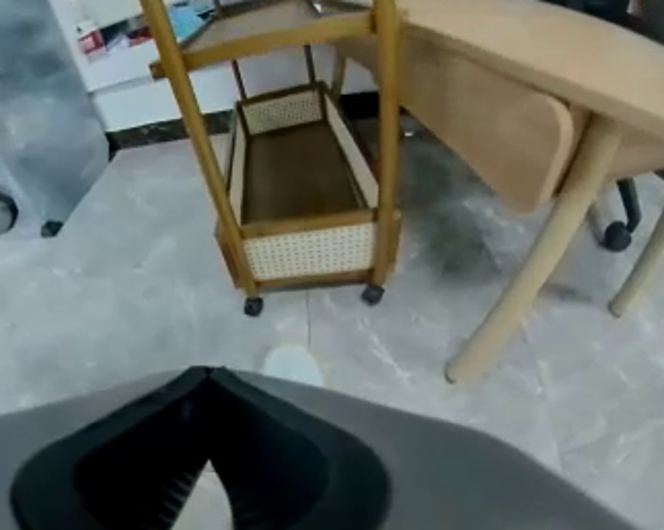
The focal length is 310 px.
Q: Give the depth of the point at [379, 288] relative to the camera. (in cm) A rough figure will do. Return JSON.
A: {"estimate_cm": 60}
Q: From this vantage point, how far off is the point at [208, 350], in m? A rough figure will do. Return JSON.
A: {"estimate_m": 0.55}
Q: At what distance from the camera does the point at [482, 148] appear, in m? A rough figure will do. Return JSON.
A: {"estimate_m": 0.34}
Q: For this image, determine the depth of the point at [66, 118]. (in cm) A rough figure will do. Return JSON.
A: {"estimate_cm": 71}
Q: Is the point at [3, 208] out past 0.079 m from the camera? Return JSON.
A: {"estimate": true}
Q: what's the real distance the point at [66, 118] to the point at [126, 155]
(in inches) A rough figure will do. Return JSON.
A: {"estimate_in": 13}
